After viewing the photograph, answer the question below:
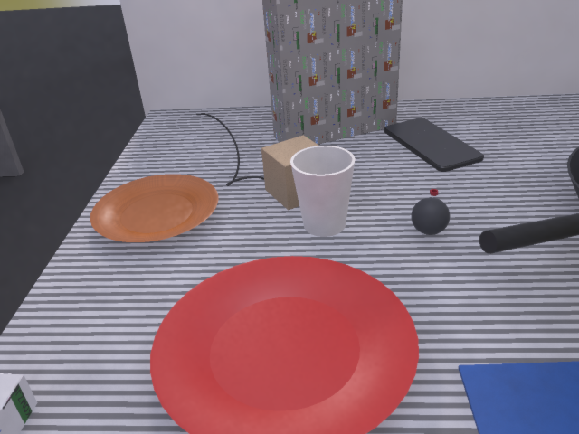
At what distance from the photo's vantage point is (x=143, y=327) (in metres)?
0.534

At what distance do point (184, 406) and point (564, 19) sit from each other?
2.720 feet

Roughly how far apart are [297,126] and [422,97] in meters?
0.278

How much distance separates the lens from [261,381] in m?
0.466

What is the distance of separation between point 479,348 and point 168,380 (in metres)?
0.271

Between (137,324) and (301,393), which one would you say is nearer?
(301,393)

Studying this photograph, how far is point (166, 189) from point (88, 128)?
1.997 m

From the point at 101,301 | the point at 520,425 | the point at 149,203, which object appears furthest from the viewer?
the point at 149,203

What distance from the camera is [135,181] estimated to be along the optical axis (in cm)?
74.9

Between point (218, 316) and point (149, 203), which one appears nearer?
point (218, 316)

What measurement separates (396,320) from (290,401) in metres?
0.124

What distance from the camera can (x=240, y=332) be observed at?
1.690 ft

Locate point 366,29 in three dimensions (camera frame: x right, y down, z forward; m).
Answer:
(0.109, -0.265, 0.775)

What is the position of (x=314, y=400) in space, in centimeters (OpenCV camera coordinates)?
(2.0, 14.9, 44.6)

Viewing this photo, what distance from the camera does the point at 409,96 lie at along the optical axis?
0.963 metres

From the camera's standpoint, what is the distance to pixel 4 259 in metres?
1.728

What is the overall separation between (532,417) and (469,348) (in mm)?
80

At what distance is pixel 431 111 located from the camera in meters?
0.918

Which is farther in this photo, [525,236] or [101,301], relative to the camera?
[101,301]

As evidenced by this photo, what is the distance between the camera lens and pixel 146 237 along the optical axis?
0.640m

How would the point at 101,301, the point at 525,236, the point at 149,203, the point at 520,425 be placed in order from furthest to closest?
the point at 149,203 → the point at 101,301 → the point at 525,236 → the point at 520,425

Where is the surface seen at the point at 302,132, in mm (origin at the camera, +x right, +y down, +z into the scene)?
(20, -126, 821)

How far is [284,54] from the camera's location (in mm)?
749
